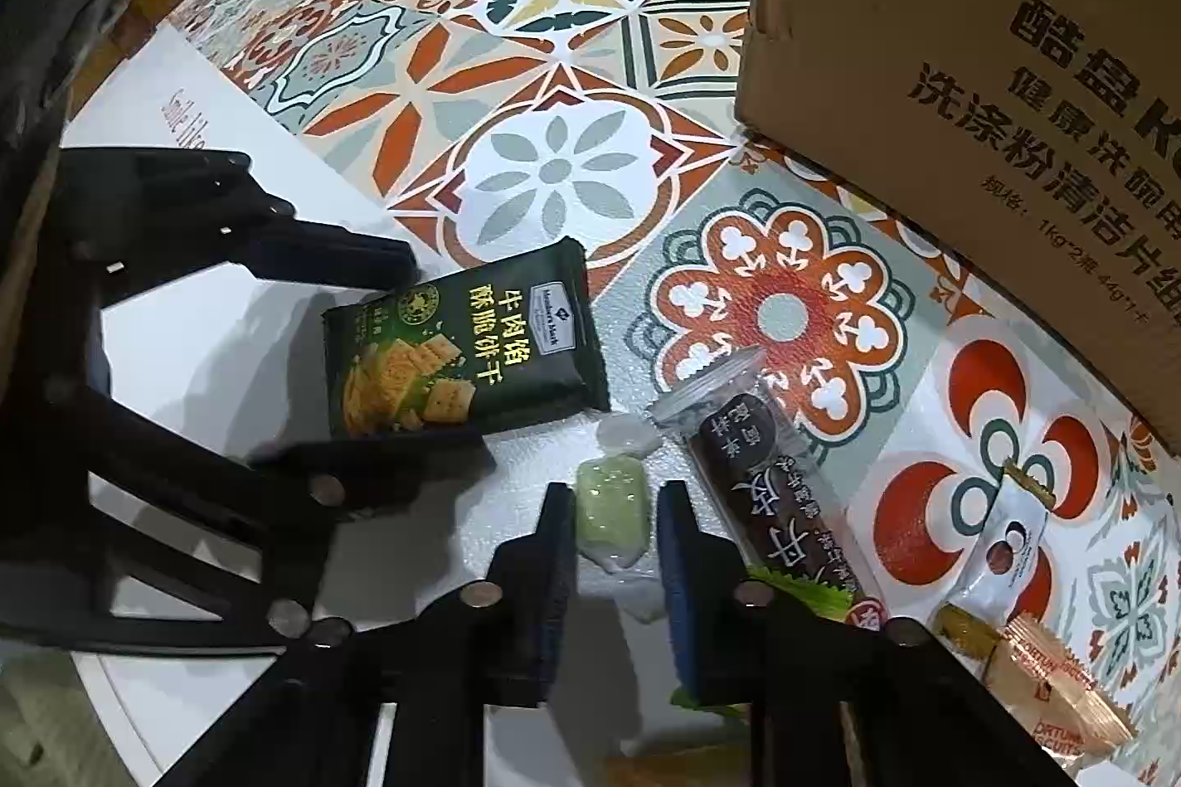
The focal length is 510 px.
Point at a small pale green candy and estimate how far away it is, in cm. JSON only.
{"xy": [609, 486], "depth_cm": 12.5}
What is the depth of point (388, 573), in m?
0.128
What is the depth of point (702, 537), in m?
0.094
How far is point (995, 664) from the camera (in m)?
0.093
